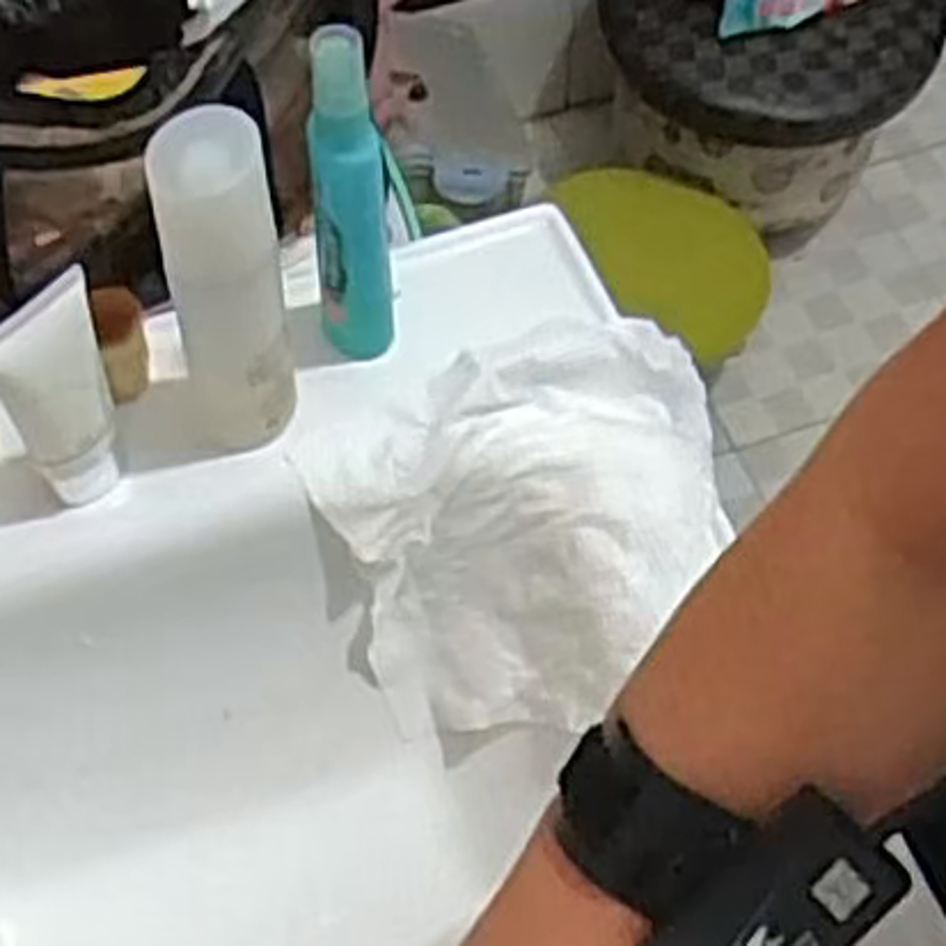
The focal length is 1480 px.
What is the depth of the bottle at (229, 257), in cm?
58.0
